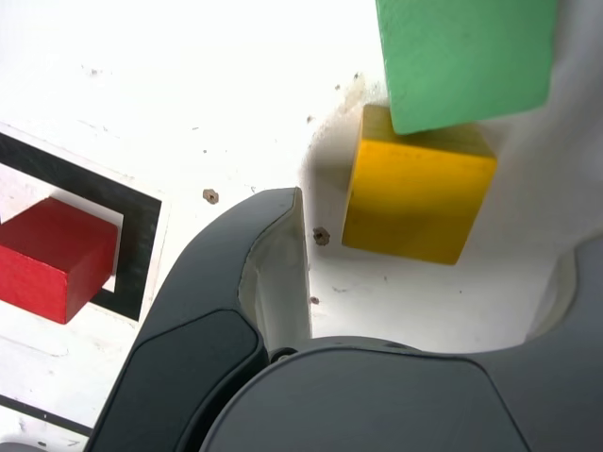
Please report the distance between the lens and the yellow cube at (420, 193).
The depth is 116 millimeters.
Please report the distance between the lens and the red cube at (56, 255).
The depth is 166 millimeters.
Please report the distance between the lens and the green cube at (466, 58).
The depth is 94 millimeters.
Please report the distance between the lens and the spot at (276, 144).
The depth is 157 millimeters.
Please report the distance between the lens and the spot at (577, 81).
The depth is 127 millimeters.
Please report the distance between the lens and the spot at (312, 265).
The depth is 187 millimeters.
